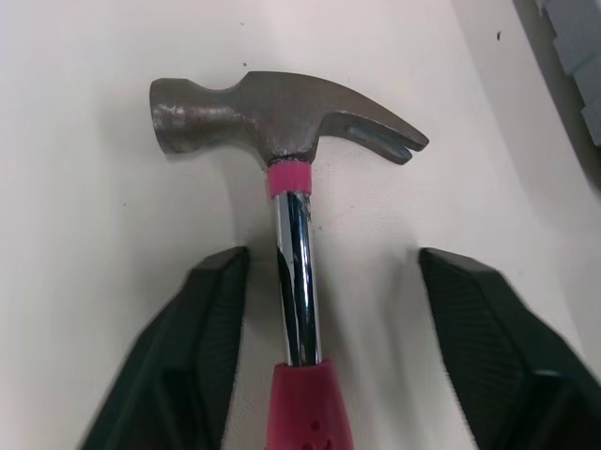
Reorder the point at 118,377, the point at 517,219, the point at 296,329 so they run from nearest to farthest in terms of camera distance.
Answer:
1. the point at 118,377
2. the point at 296,329
3. the point at 517,219

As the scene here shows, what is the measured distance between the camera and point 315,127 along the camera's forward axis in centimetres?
9.6

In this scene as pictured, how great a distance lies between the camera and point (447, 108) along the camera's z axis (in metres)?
0.118

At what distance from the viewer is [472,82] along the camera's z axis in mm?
121

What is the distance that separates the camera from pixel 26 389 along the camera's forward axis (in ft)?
0.290

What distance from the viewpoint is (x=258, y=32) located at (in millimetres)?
114

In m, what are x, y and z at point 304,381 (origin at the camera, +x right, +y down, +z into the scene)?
(0.000, 0.036, 0.087)

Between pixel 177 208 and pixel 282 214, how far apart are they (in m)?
0.031

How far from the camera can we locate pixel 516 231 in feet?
0.369

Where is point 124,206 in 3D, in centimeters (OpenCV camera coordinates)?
(-4.8, -0.5, 10.0)

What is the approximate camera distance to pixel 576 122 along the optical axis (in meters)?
0.122

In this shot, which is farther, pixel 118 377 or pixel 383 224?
pixel 383 224

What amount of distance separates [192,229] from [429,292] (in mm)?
65

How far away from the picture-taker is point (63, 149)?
0.101 m

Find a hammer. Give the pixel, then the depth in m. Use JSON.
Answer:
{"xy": [286, 121], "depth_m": 0.095}

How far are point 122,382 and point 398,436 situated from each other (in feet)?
0.238

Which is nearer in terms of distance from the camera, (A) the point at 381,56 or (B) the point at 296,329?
(B) the point at 296,329
